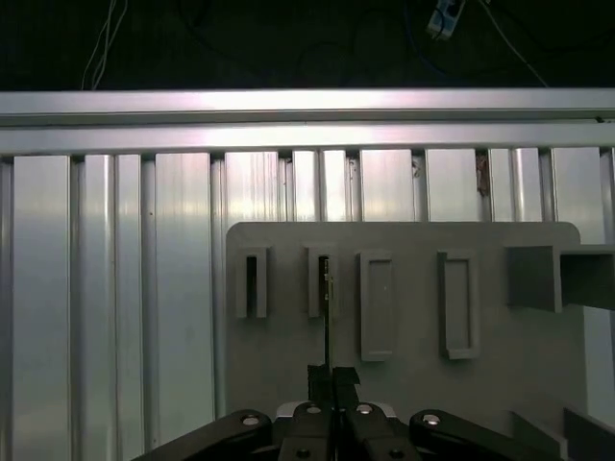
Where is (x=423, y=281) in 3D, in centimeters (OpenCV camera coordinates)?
(6.7, 2.6, 21.6)

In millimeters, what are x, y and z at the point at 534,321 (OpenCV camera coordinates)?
(133, 49, 219)

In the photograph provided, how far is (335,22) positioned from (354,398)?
1.174 m

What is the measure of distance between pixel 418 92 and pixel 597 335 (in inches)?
7.16

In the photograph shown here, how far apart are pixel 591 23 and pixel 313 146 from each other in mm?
1382

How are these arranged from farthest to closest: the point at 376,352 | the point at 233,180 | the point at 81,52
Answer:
1. the point at 81,52
2. the point at 233,180
3. the point at 376,352

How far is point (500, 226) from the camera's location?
0.221 metres

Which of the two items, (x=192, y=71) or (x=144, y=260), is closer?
(x=144, y=260)

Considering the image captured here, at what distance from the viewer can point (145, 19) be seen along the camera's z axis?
3.494ft

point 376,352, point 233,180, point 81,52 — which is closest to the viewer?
point 376,352

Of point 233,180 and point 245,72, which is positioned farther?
point 245,72

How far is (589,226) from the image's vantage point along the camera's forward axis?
0.758 feet

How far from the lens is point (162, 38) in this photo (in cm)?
106.2

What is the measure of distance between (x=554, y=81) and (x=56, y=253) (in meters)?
1.346

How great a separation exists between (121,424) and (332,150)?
0.197 metres

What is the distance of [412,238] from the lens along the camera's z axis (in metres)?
0.217

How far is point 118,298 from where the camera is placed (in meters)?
0.215

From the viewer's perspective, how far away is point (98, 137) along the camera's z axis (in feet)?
0.720

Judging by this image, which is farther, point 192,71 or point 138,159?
point 192,71

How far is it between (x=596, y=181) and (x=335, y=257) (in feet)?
0.565

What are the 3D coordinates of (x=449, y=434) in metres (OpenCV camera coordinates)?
(0.038, 0.052, 0.099)

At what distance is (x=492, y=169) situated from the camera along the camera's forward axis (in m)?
0.231

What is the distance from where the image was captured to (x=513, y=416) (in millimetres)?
213
